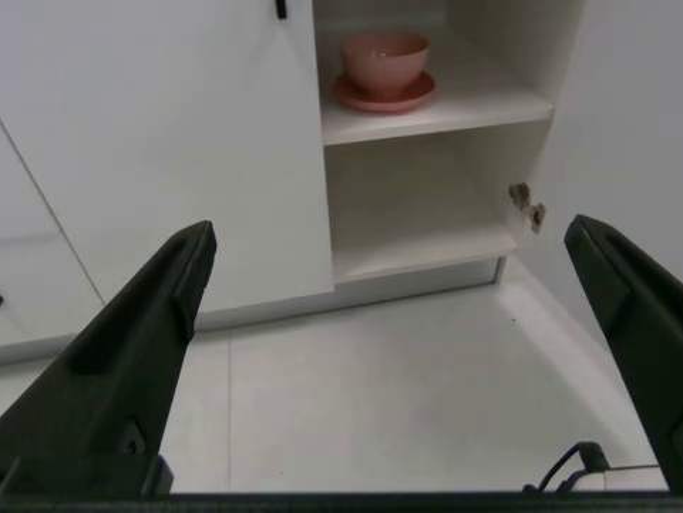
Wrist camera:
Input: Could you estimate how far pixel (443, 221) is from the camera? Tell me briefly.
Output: 93.0 cm.
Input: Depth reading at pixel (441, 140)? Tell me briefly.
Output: It's about 110.4 cm away.
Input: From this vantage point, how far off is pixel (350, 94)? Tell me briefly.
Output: About 72.6 cm.
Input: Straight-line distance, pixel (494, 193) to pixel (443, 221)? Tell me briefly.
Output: Estimated: 11.3 cm.
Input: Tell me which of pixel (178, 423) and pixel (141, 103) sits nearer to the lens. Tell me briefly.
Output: Closer: pixel (141, 103)
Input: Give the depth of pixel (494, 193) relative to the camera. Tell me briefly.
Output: Somewhere near 90.7 cm.
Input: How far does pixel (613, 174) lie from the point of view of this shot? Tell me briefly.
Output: Approximately 62.5 cm.
